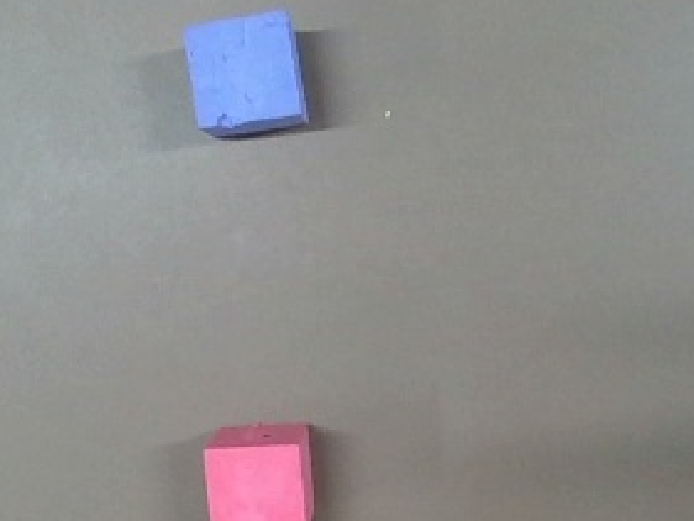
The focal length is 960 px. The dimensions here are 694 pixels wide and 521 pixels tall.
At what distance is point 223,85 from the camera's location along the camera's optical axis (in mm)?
563

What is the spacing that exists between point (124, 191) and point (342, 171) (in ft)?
0.463

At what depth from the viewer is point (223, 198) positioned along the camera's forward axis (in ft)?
2.048

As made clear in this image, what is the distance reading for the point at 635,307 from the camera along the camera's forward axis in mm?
619

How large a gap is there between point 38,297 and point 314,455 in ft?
0.693

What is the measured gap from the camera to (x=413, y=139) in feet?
2.030

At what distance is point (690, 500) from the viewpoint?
0.622 metres

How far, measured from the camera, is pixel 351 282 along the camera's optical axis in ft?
2.046

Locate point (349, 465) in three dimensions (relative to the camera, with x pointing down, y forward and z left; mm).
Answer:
(137, 629, -2)

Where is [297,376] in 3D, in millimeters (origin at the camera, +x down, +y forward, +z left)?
(77, 627, 33)

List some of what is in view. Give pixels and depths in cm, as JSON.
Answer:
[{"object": "red cube", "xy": [260, 485], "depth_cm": 57.0}]

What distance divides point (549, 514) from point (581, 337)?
0.121 meters

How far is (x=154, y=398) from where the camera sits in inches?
24.84

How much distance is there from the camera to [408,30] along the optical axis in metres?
0.616

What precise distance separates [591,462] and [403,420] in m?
0.127
